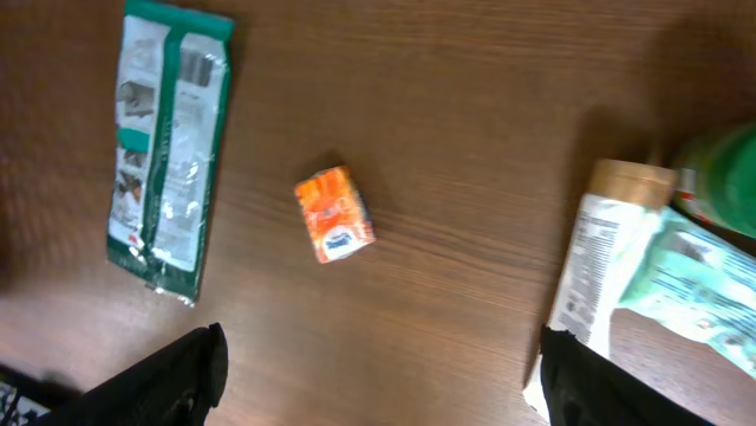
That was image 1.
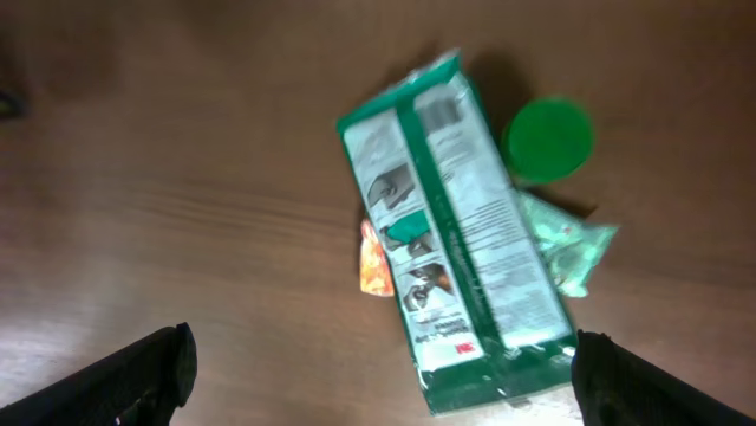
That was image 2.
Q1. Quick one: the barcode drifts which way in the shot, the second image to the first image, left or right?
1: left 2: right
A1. 1

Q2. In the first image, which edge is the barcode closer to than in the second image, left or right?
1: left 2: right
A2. 1

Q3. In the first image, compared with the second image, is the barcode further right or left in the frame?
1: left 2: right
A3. 1

